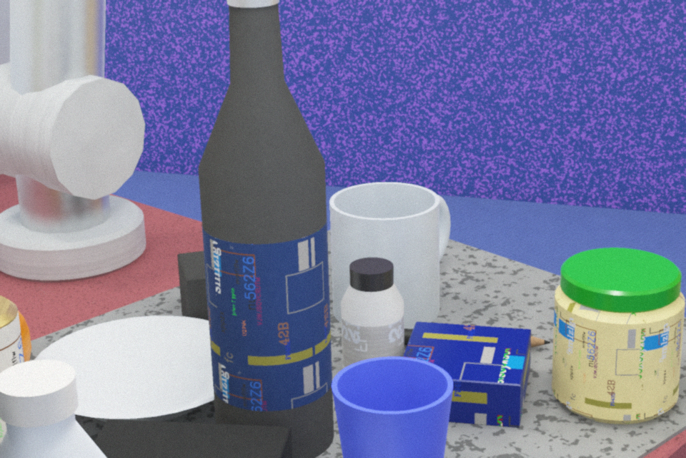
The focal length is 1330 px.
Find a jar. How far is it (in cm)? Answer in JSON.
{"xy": [617, 335], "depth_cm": 83.7}
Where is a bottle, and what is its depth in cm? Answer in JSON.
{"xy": [371, 313], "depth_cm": 89.0}
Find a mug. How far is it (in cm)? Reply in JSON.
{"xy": [391, 241], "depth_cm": 97.6}
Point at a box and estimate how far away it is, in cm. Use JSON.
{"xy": [478, 368], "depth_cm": 87.5}
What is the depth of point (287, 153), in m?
0.765
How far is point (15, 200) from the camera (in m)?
1.314
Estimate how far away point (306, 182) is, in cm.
77.2
